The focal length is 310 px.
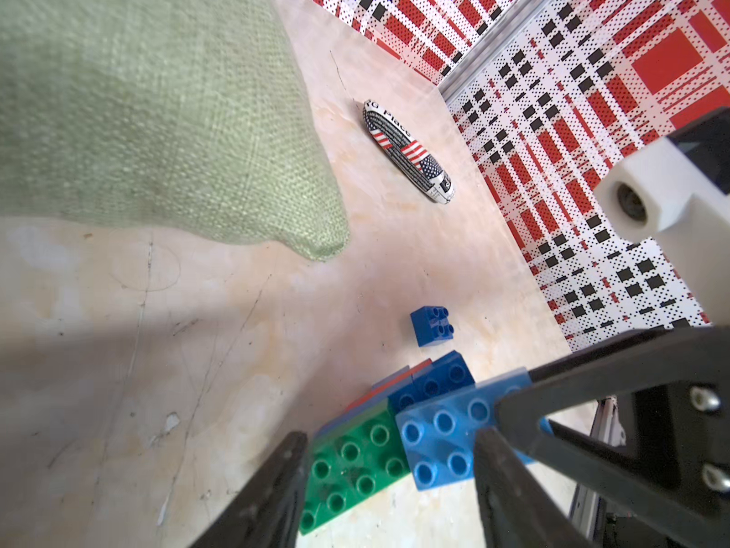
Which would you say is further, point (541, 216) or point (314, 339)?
point (541, 216)

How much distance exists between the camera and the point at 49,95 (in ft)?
0.250

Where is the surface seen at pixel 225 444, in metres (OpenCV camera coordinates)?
(-0.069, 0.079, 0.161)

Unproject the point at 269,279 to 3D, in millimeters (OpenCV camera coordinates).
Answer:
(-63, 3, 214)

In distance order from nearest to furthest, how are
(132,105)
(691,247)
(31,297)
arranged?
(132,105), (691,247), (31,297)

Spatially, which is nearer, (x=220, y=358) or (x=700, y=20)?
(x=220, y=358)

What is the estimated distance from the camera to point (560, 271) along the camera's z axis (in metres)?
0.608

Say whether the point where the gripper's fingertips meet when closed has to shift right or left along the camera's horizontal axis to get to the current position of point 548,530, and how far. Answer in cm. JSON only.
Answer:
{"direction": "right", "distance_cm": 2.6}

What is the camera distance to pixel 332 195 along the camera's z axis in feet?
0.430

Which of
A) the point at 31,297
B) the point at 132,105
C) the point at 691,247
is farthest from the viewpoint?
the point at 31,297

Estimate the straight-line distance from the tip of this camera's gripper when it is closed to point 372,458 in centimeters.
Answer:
6.5

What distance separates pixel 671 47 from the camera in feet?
1.528

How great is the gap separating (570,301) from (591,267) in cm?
7.5

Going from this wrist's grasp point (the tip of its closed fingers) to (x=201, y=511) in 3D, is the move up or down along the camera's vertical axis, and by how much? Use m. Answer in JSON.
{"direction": "down", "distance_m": 0.050}

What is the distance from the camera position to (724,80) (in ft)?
1.409

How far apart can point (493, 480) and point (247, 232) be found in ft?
0.350

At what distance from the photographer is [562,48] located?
0.567 meters

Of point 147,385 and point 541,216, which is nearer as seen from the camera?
point 147,385

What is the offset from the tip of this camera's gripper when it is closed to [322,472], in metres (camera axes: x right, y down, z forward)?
(-0.028, 0.040, 0.056)

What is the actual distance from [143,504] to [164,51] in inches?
6.14

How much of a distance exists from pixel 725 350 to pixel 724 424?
0.84 inches

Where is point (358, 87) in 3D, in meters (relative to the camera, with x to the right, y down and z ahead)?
(-0.007, -0.238, 0.420)

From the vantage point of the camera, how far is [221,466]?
156 millimetres

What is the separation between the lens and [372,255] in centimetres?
29.4

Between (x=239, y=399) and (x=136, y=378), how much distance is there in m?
0.047

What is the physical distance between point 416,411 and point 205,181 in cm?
12.4

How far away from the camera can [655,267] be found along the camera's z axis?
508 millimetres
